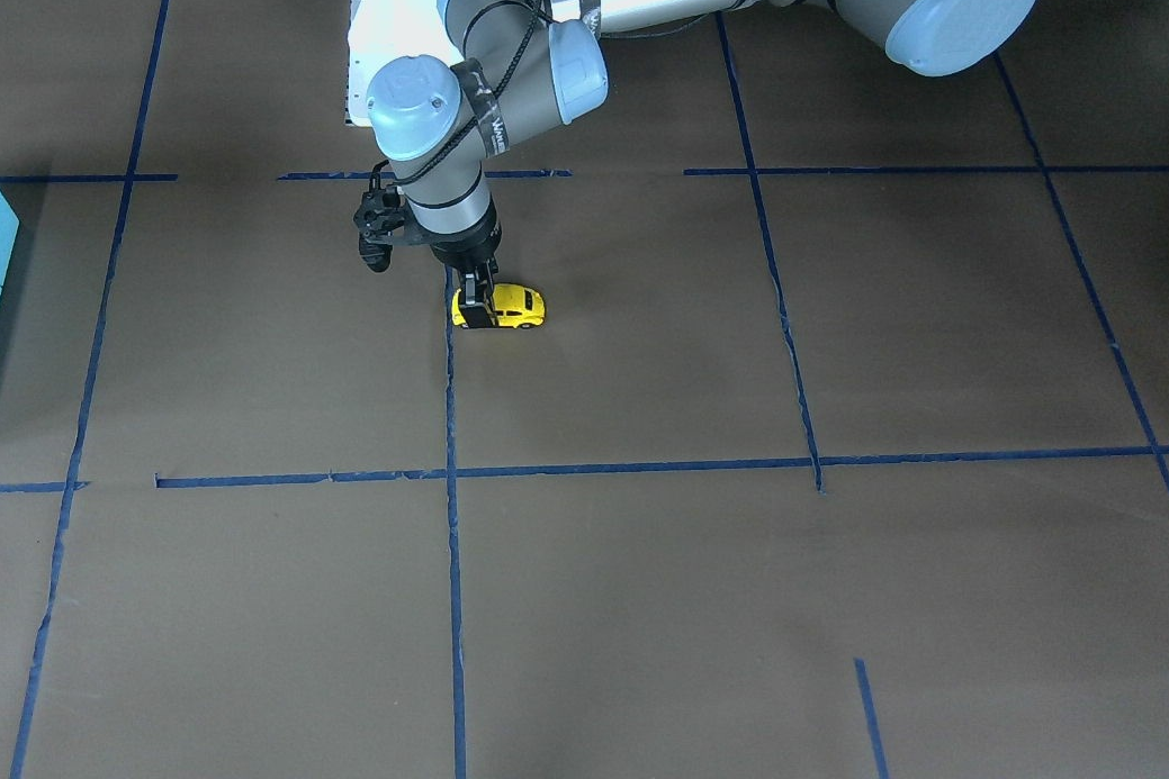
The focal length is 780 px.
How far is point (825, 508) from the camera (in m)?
0.839
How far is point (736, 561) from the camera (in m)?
0.810
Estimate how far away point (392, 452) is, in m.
0.842
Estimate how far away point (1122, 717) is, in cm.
76.2
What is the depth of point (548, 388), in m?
0.878
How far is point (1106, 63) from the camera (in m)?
1.130
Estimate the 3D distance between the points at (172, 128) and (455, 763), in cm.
83.5
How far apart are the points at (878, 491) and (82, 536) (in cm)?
83.6
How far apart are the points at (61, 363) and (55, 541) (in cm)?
20.3
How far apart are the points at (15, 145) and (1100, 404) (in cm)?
135.2
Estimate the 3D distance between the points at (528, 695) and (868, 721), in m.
0.328
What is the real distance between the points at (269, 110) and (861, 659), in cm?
95.3
